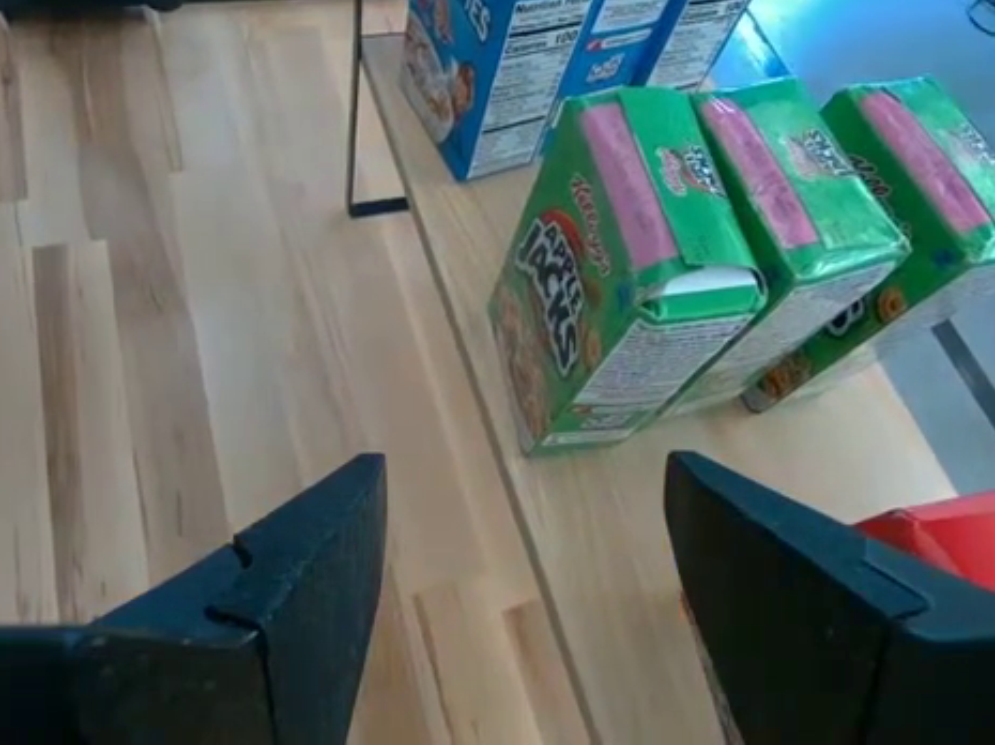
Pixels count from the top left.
<question>To keep away from the green cereal box at pixel (630, 292), should the gripper head left or head right?</question>
<answer>left</answer>
<question>Ignoring horizontal offset, is the blue cereal box at pixel (495, 26) down or up from the green cereal box at pixel (630, 292) in the frame?</question>
<answer>up</answer>
<question>Against the blue cereal box at pixel (495, 26), is the green cereal box at pixel (630, 292) nearer to or farther from the camera? Reply closer or farther.</question>
<answer>closer</answer>
